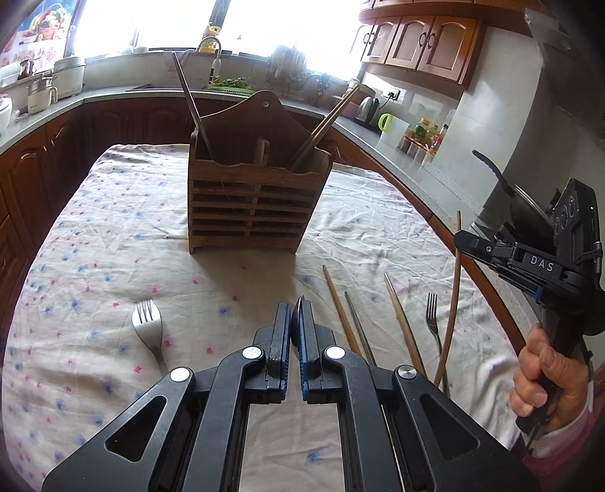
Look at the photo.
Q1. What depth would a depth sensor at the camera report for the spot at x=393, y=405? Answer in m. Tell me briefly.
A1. The spot at x=393, y=405 is at a depth of 0.055 m.

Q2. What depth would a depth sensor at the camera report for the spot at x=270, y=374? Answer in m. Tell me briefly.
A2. The spot at x=270, y=374 is at a depth of 0.069 m.

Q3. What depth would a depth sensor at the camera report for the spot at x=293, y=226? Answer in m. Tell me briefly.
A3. The spot at x=293, y=226 is at a depth of 0.282 m.

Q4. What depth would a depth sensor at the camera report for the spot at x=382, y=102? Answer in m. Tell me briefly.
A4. The spot at x=382, y=102 is at a depth of 1.413 m.

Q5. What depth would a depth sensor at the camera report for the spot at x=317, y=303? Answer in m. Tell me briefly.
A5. The spot at x=317, y=303 is at a depth of 0.260 m.

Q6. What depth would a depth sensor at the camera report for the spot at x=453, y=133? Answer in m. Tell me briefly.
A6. The spot at x=453, y=133 is at a depth of 0.732 m.

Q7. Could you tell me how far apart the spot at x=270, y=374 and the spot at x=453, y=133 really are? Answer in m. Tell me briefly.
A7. The distance from the spot at x=270, y=374 to the spot at x=453, y=133 is 1.103 m.

